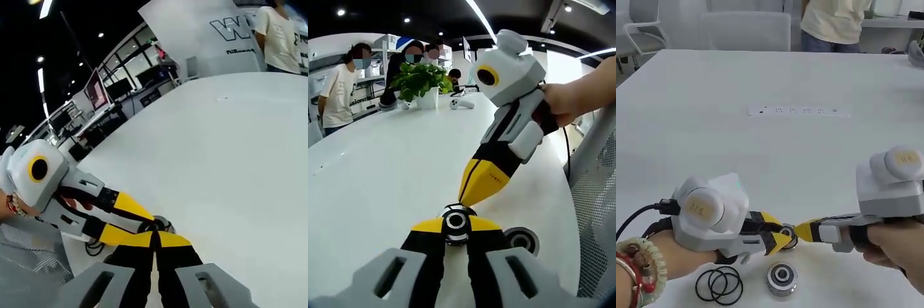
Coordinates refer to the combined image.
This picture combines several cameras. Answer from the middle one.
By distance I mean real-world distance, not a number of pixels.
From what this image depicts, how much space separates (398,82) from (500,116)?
697 mm

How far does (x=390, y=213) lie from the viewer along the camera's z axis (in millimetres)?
147

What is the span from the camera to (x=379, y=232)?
12.0cm

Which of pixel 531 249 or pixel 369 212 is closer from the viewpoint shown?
pixel 531 249

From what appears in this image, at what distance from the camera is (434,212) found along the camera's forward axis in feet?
0.499

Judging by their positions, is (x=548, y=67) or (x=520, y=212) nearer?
(x=520, y=212)

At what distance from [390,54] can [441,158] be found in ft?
9.482

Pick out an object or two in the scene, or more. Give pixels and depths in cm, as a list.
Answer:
- wheel [456,223]: 12.1 cm

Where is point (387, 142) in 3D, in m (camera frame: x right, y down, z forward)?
(-0.215, -0.033, 0.349)

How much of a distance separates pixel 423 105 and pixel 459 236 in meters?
0.753

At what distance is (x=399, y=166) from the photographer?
0.242 meters

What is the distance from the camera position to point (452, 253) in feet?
0.349

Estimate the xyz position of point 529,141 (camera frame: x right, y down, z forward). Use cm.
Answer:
(6.1, -1.2, 11.2)

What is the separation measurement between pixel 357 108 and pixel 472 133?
2.449 metres

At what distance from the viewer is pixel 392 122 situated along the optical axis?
54.6cm

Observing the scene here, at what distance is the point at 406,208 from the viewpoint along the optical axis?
6.13 inches

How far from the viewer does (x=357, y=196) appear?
166 mm

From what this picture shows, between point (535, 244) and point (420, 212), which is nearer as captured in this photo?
point (535, 244)
